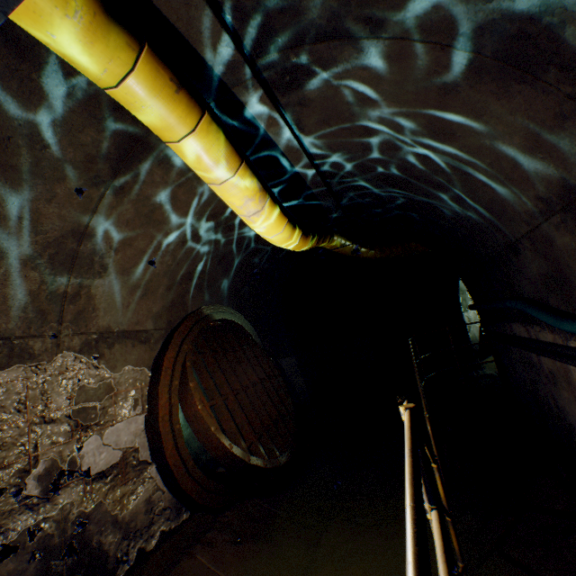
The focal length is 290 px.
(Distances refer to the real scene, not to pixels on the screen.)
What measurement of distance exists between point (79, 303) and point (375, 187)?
405cm

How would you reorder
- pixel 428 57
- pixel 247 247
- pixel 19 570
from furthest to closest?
1. pixel 247 247
2. pixel 19 570
3. pixel 428 57

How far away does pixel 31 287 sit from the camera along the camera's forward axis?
8.57 ft

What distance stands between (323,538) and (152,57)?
5.44 metres

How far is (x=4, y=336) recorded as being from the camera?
247cm

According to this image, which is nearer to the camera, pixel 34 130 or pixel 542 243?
pixel 34 130

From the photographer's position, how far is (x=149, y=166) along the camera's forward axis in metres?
2.89

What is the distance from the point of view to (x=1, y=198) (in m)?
2.23

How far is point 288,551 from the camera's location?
12.0ft

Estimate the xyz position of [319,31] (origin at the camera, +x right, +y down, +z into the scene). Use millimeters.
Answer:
(208, -1718, 1926)

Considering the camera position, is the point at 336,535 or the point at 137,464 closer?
the point at 137,464

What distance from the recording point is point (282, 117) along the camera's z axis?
272 cm

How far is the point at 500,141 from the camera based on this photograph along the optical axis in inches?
81.4

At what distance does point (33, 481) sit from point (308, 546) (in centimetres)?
318

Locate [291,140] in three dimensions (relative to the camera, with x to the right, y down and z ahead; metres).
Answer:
(0.03, -1.55, 3.03)

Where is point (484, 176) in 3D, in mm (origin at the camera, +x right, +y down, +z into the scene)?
(1754, -991, 2568)

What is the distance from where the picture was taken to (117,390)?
11.0 feet

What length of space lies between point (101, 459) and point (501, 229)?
4.85 m

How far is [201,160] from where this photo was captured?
2.21 m

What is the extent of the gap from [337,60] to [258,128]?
908mm

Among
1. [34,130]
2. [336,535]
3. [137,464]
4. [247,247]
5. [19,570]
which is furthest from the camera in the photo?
[247,247]

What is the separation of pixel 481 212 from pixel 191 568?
17.0 feet
